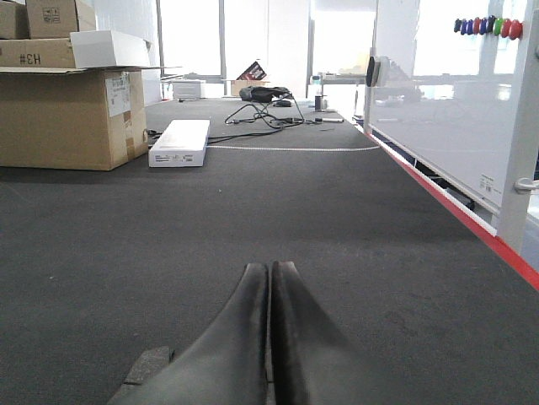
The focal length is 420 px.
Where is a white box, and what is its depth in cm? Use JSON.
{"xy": [180, 148], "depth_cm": 112.0}
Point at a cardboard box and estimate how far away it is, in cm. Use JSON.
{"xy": [72, 118], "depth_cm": 101.8}
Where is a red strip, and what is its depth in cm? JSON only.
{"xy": [504, 251], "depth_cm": 63.2}
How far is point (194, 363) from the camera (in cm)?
7.0
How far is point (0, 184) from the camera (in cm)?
94.3
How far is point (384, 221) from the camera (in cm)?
74.2
